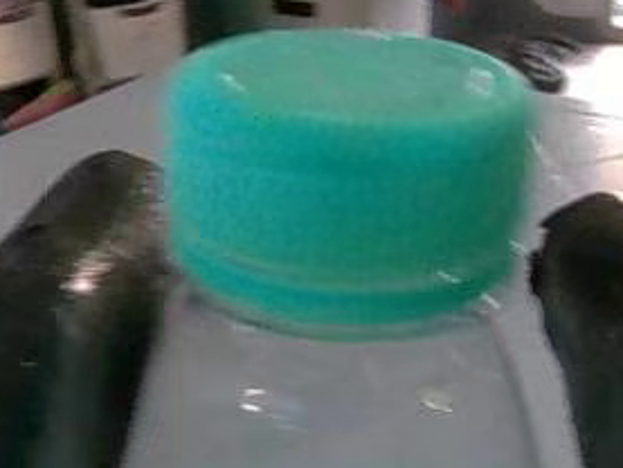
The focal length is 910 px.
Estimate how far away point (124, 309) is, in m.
0.074
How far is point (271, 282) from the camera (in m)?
0.075
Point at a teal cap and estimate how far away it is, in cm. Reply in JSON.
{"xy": [349, 163], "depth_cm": 6.8}
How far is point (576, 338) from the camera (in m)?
0.084
